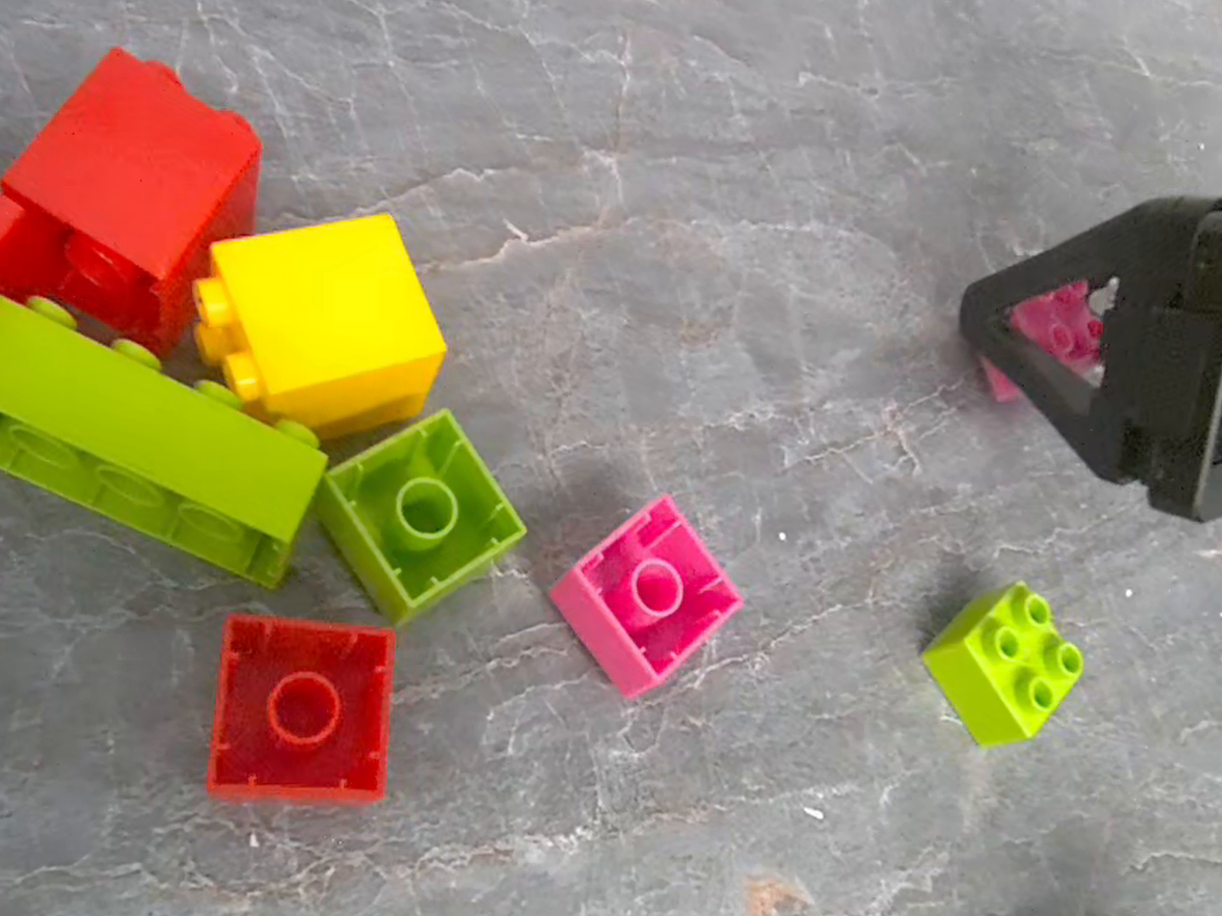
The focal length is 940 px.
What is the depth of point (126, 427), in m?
0.172
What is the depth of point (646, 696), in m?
0.236
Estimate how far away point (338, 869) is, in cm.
19.7
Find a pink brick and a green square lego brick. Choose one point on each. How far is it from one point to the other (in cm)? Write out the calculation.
Pink brick: at (643, 595), depth ≈ 23.0 cm
Green square lego brick: at (418, 519), depth ≈ 21.1 cm
Gap across the image ≈ 5.3 cm
Depth gap = 23.0 - 21.1 = 1.9 cm
Distance = √(gap across the image² + depth gap²) = √(5.3² + 1.9²) = 5.6 cm
